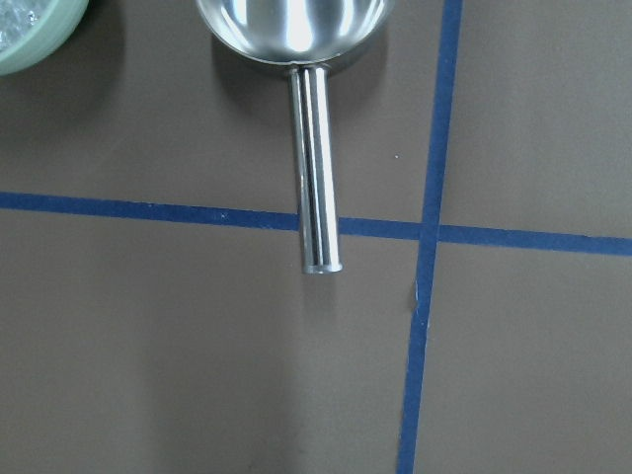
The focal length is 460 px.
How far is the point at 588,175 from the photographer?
25.2 centimetres

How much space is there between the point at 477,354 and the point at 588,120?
14.3cm

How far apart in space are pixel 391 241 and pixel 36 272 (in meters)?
0.209

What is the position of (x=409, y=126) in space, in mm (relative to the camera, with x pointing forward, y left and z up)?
(252, -51, 60)

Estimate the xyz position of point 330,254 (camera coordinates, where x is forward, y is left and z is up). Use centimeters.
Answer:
(20.6, -0.6, -0.8)

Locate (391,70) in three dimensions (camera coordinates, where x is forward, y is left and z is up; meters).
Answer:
(0.250, -0.041, 0.090)

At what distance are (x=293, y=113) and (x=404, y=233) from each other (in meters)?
0.095

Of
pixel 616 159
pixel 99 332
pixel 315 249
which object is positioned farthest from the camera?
pixel 99 332

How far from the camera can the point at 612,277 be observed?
25.6 centimetres

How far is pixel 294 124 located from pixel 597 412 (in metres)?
0.238

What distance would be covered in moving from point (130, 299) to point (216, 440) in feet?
0.325

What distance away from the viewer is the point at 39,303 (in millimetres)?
271

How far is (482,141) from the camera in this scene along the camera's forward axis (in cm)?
25.2

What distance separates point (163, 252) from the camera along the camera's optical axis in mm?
265

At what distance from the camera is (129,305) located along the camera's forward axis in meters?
0.269

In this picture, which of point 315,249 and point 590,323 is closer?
point 315,249

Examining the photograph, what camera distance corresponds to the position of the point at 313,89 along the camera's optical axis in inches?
8.21

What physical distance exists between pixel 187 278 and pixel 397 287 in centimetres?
12.2

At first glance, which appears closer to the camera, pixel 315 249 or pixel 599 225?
pixel 315 249

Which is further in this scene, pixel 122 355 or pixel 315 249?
pixel 122 355

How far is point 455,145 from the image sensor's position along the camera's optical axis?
0.828 ft

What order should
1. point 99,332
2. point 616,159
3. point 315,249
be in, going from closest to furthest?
point 315,249, point 616,159, point 99,332

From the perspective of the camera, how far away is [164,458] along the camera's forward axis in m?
0.277
